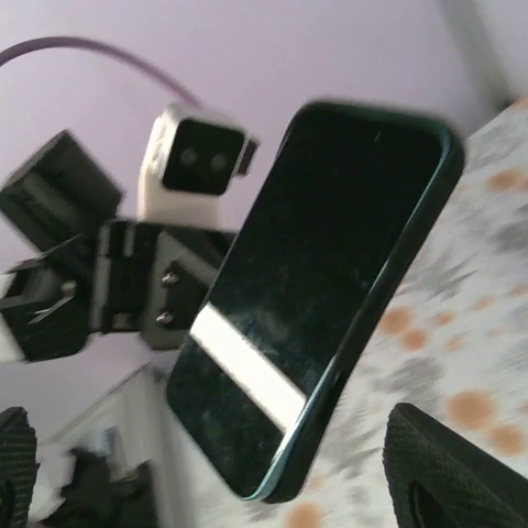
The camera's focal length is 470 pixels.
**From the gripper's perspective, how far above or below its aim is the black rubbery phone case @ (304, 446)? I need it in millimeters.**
Down: 53 mm

